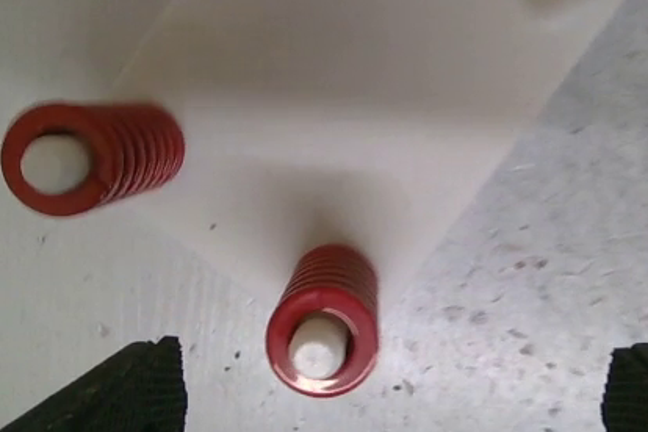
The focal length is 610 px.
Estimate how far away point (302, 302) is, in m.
0.16
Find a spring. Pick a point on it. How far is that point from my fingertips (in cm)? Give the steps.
Where the fingertips would meet: pixel (402, 378), depth ~ 9.5 cm
Spring: pixel (86, 157), depth ~ 15.0 cm
Forward = object depth - fingertip depth = 15.0 - 9.5 = 5.5 cm
Right of the fingertips ~ -7.8 cm
Down from the fingertips ~ -3.5 cm
Distance = sqrt(forward**2 + right**2 + down**2) = sqrt(5.5**2 + (-7.8)**2 + (-3.5)**2) = 10.2 cm
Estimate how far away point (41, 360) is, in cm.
22.5
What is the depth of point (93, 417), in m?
0.07
